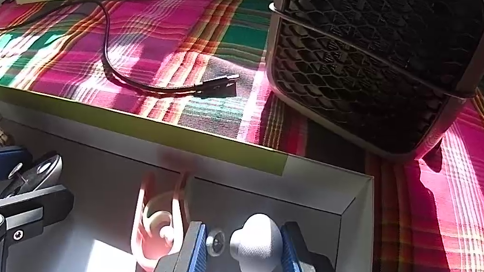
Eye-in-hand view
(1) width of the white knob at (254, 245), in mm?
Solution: 19
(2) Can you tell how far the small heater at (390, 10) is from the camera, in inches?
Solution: 4.1
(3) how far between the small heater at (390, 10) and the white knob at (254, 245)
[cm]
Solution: 11.2
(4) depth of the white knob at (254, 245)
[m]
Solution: 0.104
